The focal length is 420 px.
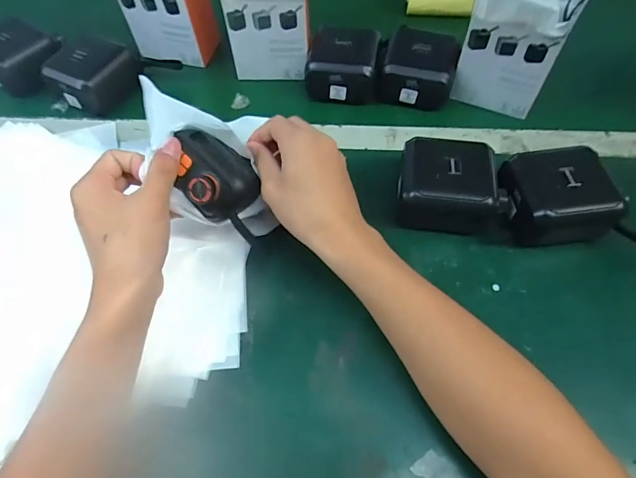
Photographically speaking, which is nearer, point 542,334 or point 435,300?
point 435,300

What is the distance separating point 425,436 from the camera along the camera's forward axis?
13.26 inches

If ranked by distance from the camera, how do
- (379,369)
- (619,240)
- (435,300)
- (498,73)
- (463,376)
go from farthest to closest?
(498,73)
(619,240)
(379,369)
(435,300)
(463,376)

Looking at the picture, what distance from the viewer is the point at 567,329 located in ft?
1.232

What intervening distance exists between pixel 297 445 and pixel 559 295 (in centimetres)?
27.2

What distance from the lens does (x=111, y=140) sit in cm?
51.2

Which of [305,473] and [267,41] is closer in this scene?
[305,473]

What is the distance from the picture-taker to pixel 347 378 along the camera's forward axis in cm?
36.3

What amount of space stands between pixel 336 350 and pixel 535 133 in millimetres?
353

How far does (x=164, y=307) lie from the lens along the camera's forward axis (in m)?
0.392

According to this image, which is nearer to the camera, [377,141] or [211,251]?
[211,251]

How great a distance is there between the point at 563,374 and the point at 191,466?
1.038 feet

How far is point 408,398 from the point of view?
13.75 inches

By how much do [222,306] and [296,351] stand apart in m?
0.084

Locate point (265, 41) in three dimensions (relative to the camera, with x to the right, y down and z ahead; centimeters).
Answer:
(-6.5, -24.4, 51.9)

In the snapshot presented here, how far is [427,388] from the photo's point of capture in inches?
12.43

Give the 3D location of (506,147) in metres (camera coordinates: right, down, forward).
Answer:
(0.219, -0.106, 0.486)

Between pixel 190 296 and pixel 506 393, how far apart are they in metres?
0.280

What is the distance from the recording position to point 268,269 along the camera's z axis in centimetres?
41.7

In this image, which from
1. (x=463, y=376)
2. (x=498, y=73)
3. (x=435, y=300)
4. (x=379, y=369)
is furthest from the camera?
(x=498, y=73)

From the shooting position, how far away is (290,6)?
482 mm

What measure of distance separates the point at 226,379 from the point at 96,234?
0.527 feet

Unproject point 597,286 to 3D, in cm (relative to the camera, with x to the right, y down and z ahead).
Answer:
(25.8, 4.4, 38.8)
